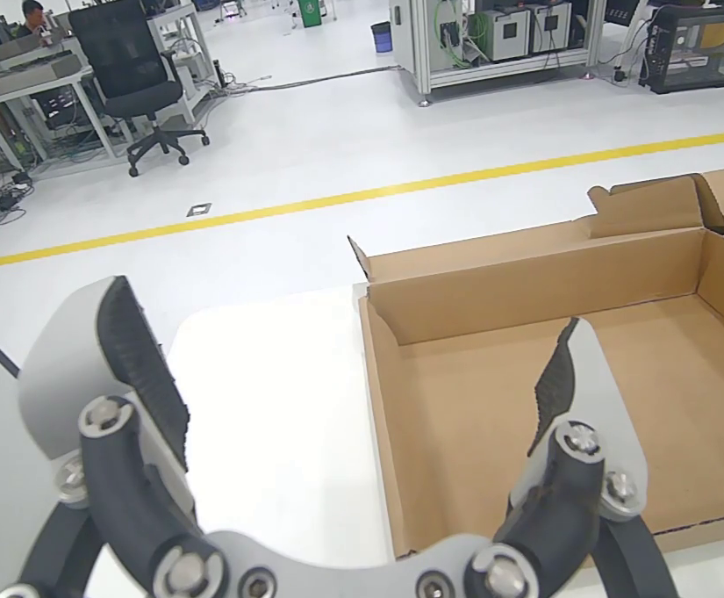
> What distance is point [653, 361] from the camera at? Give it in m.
0.35
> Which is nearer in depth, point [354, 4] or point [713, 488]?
point [713, 488]
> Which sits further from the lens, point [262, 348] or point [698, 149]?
point [698, 149]
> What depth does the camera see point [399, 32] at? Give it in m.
2.95
